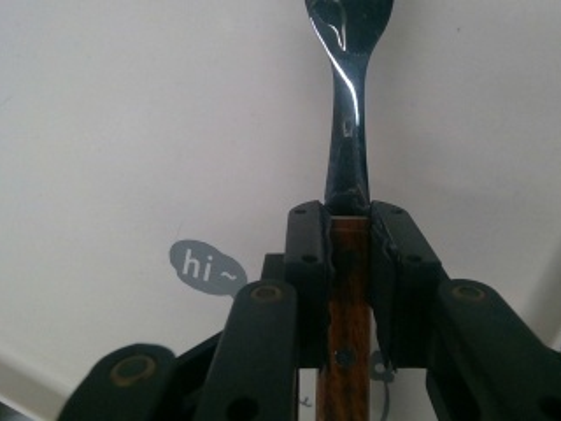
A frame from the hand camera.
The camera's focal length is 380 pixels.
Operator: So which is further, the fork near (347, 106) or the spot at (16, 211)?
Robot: The farther one is the spot at (16, 211).
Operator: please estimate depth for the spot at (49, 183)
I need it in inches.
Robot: Roughly 6.5 inches from the viewpoint.
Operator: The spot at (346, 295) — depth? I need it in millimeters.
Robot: It's roughly 89 millimeters from the lens.
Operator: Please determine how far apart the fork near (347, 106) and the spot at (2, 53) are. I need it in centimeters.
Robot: It's about 15.3 centimeters.
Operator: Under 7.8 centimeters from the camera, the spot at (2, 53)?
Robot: no
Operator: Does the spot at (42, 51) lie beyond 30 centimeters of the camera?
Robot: no
